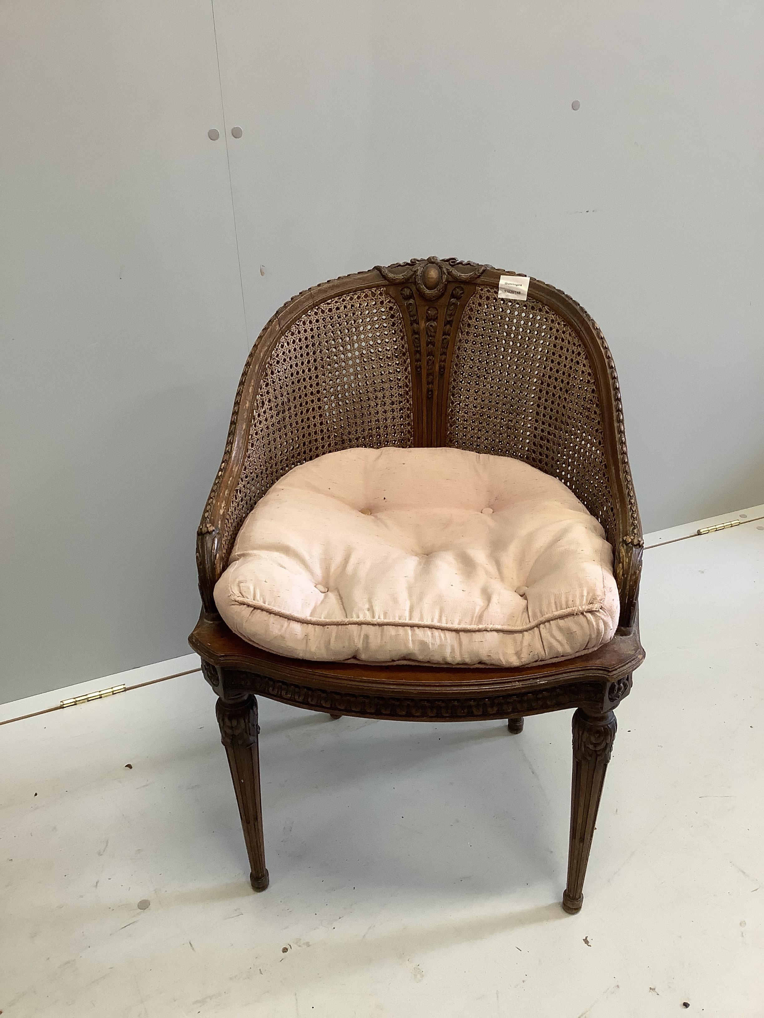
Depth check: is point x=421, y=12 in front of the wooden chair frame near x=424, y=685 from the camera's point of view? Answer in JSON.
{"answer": false}
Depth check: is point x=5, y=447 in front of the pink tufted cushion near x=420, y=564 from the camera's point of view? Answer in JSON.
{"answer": false}
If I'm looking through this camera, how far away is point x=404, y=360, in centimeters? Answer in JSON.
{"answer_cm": 161.7}
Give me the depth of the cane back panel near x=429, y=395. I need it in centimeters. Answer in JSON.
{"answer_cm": 163.4}
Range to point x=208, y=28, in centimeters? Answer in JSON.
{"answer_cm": 152.8}
